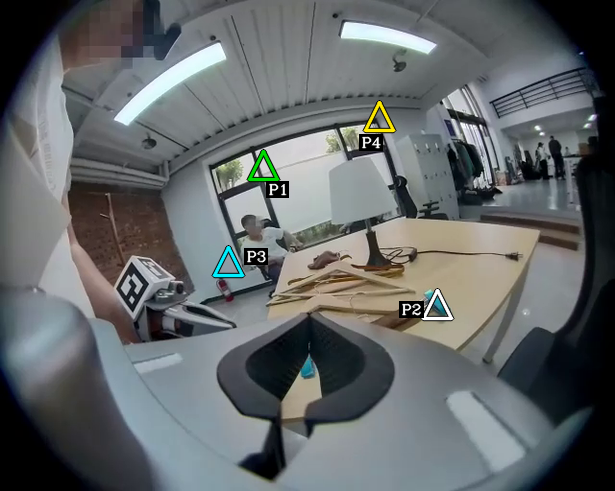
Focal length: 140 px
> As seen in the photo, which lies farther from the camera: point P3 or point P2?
point P3
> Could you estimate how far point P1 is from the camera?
2.41 m
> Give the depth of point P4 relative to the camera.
2.19 m
